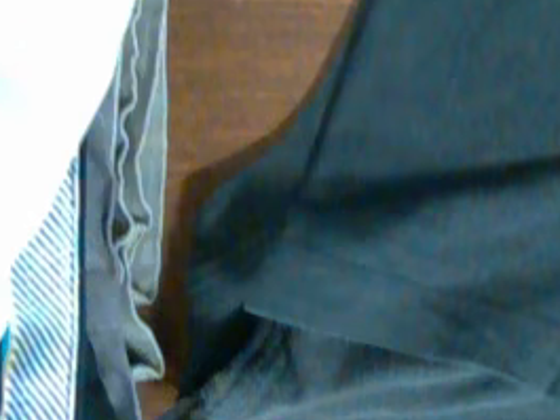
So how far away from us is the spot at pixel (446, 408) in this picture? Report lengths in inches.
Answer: 9.7
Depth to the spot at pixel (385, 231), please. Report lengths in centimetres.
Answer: 24.7
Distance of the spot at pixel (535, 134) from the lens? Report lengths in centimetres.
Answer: 23.8
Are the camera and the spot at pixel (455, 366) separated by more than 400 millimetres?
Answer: Nope.
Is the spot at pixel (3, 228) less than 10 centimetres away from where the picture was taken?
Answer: Nope.
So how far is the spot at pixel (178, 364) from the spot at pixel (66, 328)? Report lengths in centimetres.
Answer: 6.7
